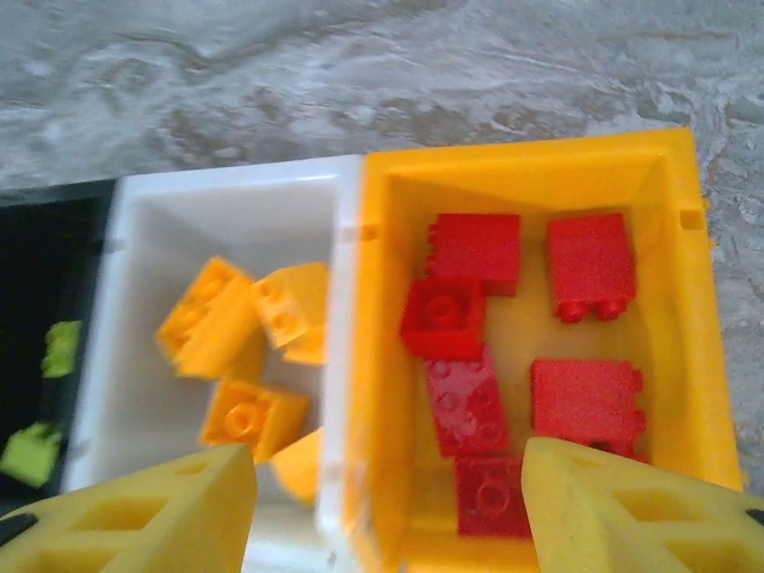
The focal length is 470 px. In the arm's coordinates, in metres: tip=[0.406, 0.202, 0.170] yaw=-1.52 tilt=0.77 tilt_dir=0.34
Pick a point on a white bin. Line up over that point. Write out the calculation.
White bin: at (227, 197)
Spot straight below the gripper: (463, 442)
Error right in the picture ≈ -0.094 m
Error up in the picture ≈ 0.110 m
Picture right, in the arm's axes = (cos(yaw), sin(yaw)) = (cos(-1.52), sin(-1.52)) = (0.051, -0.999)
Picture up, in the arm's axes = (-sin(yaw), cos(yaw)) = (0.999, 0.051)
Move = error right · picture right + error up · picture up = -0.094 · (0.051, -0.999) + 0.110 · (0.999, 0.051) = (0.105, 0.100) m
New position = tip + move = (0.406, 0.202) + (0.105, 0.100) = (0.511, 0.302) m
Distance to move = √(0.105² + 0.100²) = 0.145 m
Already lined up (within 0.02 m)? 0.145 ≥ 0.02, so no
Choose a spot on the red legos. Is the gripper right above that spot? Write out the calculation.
Red legos: at (466, 400)
Spot straight below the gripper: (463, 442)
Error right in the picture ≈ 0.002 m
Error up in the picture ≈ 0.018 m
Picture right, in the arm's axes = (cos(yaw), sin(yaw)) = (cos(-1.52), sin(-1.52)) = (0.051, -0.999)
Picture up, in the arm's axes = (-sin(yaw), cos(yaw)) = (0.999, 0.051)
Move = error right · picture right + error up · picture up = 0.002 · (0.051, -0.999) + 0.018 · (0.999, 0.051) = (0.018, -0.001) m
New position = tip + move = (0.406, 0.202) + (0.018, -0.001) = (0.424, 0.201) m
Distance to move = √(0.018² + (-0.001)²) = 0.018 m
Lined up (within 0.02 m)? 0.018 < 0.02, so yes
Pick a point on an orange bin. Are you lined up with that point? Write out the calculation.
Orange bin: at (513, 161)
Spot straight below the gripper: (463, 442)
Error right in the picture ≈ 0.033 m
Error up in the picture ≈ 0.101 m
Picture right, in the arm's axes = (cos(yaw), sin(yaw)) = (cos(-1.52), sin(-1.52)) = (0.051, -0.999)
Picture up, in the arm's axes = (-sin(yaw), cos(yaw)) = (0.999, 0.051)
Move = error right · picture right + error up · picture up = 0.033 · (0.051, -0.999) + 0.101 · (0.999, 0.051) = (0.103, -0.028) m
New position = tip + move = (0.406, 0.202) + (0.103, -0.028) = (0.509, 0.174) m
Distance to move = √(0.103² + (-0.028)²) = 0.107 m
Lined up (within 0.02 m)? 0.107 ≥ 0.02, so no
